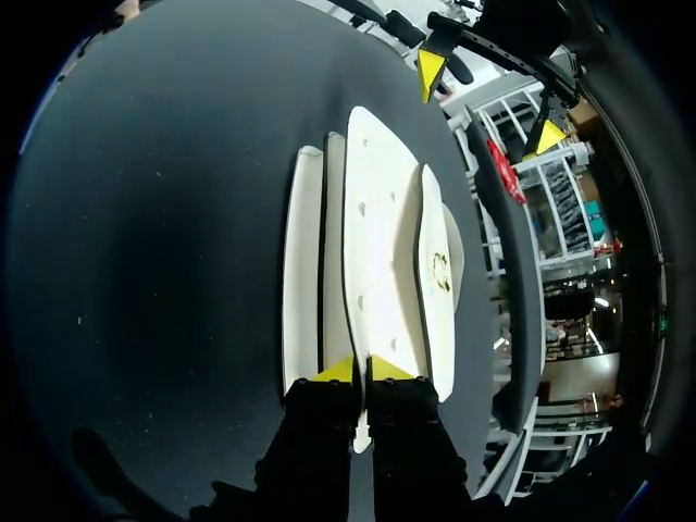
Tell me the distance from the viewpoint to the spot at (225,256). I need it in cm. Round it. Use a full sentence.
The estimated depth of the spot at (225,256) from the camera is 12 centimetres.
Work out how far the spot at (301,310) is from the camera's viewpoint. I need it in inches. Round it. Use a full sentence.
The camera sees the spot at (301,310) at a depth of 5 inches.
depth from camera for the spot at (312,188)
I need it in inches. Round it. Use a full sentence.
The spot at (312,188) lies at roughly 6 inches from the camera.
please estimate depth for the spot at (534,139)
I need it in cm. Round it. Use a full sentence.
The distance between the lens and the spot at (534,139) is 11 centimetres.
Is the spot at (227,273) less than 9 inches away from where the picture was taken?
Yes.
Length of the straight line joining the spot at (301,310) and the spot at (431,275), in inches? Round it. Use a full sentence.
The spot at (431,275) lies at a distance from the spot at (301,310) of about 3 inches.
